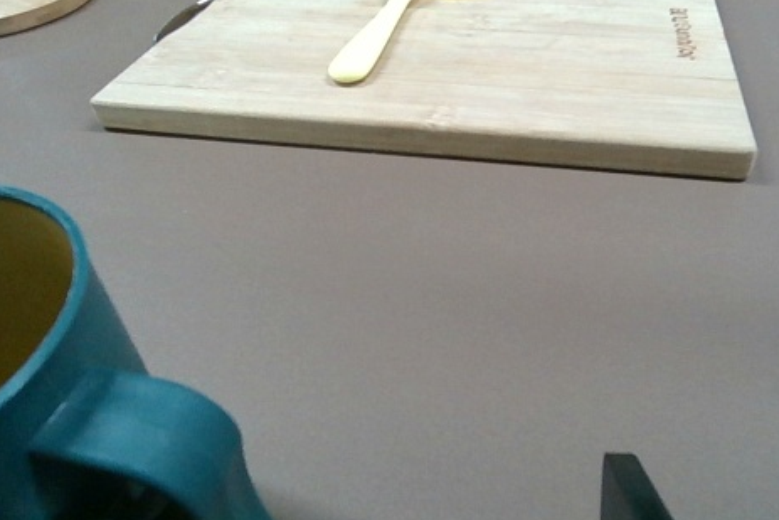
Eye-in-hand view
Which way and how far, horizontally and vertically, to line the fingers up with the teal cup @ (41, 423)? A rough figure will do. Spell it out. Six centimetres to the left, four centimetres up
